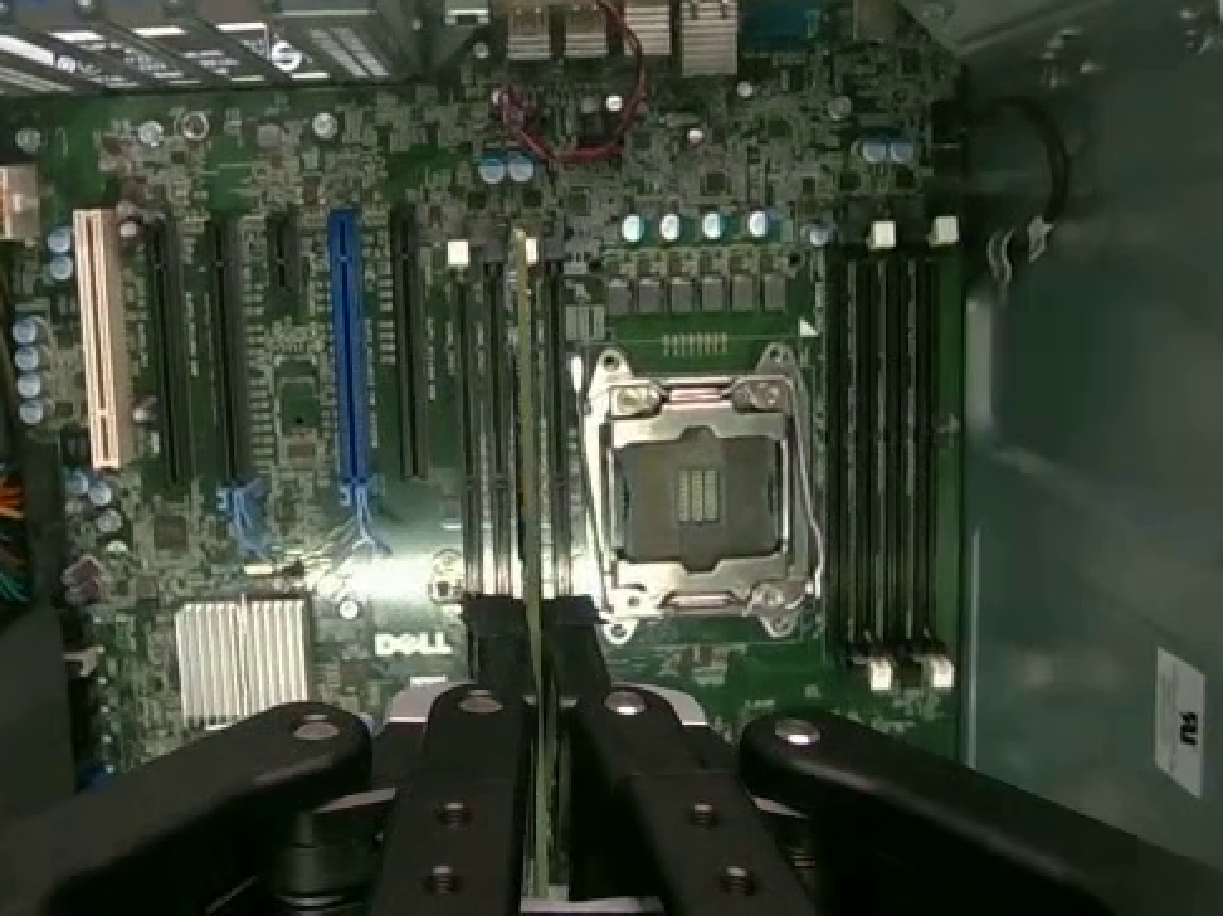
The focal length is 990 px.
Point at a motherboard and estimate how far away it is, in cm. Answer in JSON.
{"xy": [368, 363], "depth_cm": 33.9}
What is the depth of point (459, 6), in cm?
29.8
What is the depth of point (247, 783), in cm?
9.0
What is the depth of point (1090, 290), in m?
0.266
